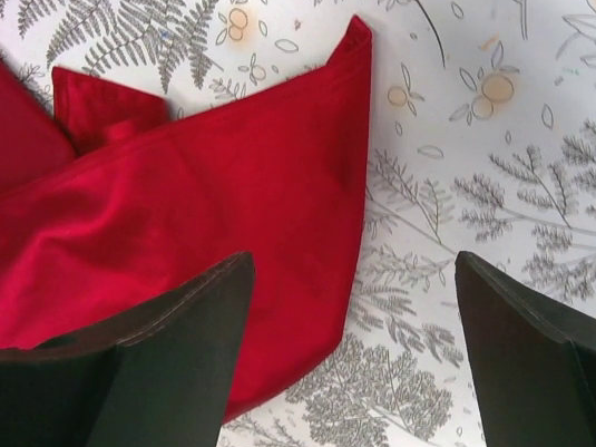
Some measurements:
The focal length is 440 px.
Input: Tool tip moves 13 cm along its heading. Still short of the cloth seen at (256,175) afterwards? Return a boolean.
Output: false
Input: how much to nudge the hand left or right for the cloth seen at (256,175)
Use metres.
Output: It's 0.047 m to the left.
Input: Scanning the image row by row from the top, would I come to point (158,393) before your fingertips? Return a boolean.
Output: False.
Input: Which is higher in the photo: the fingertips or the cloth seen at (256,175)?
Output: In the photo, the cloth seen at (256,175) appears higher than the fingertips.
